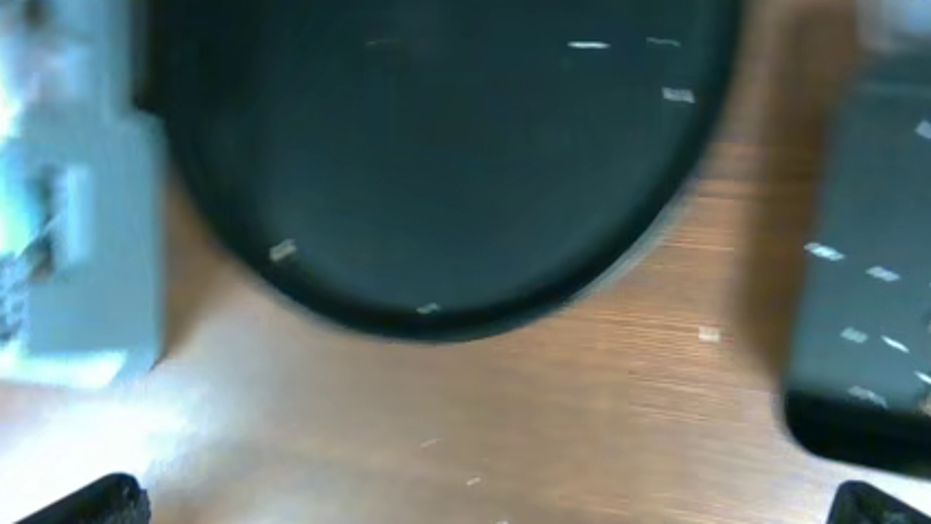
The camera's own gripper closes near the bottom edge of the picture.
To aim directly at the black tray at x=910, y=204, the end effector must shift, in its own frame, down.
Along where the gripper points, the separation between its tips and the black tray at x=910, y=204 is 25.4 cm.
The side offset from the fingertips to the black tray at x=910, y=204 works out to 20.7 cm to the right.
